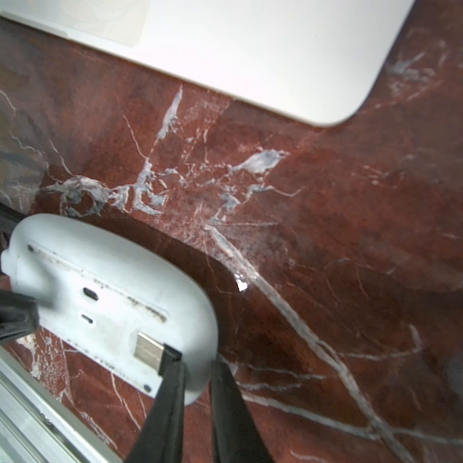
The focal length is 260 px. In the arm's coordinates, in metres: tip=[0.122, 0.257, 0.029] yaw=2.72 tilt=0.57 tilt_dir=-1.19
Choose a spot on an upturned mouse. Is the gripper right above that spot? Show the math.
Upturned mouse: at (113, 281)
Where the gripper would land: (198, 375)
Offset right in the image ≈ -0.035 m
Offset up in the image ≈ 0.031 m
Image right, in the arm's axes = (cos(yaw), sin(yaw)) = (cos(2.72), sin(2.72)) = (-0.912, 0.409)
Image up, in the arm's axes = (-sin(yaw), cos(yaw)) = (-0.409, -0.912)
Move = offset right * image right + offset up * image up = -0.035 * (-0.912, 0.409) + 0.031 * (-0.409, -0.912) = (0.019, -0.043) m
New position = tip + move = (0.122, 0.257) + (0.019, -0.043) = (0.141, 0.214) m
Length of the move = sqrt(0.019^2 + (-0.043)^2) = 0.047 m
Lined up (within 0.02 m)? 0.047 >= 0.02, so no
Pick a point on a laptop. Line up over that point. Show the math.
Laptop: at (232, 52)
Where the gripper would land: (198, 375)
Offset right in the image ≈ 0.009 m
Offset up in the image ≈ 0.107 m
Image right, in the arm's axes = (cos(yaw), sin(yaw)) = (cos(2.72), sin(2.72)) = (-0.912, 0.409)
Image up, in the arm's axes = (-sin(yaw), cos(yaw)) = (-0.409, -0.912)
Move = offset right * image right + offset up * image up = 0.009 * (-0.912, 0.409) + 0.107 * (-0.409, -0.912) = (-0.052, -0.094) m
New position = tip + move = (0.122, 0.257) + (-0.052, -0.094) = (0.070, 0.163) m
Length of the move = sqrt((-0.052)^2 + (-0.094)^2) = 0.107 m
Lined up already (within 0.02 m)? 0.107 >= 0.02, so no
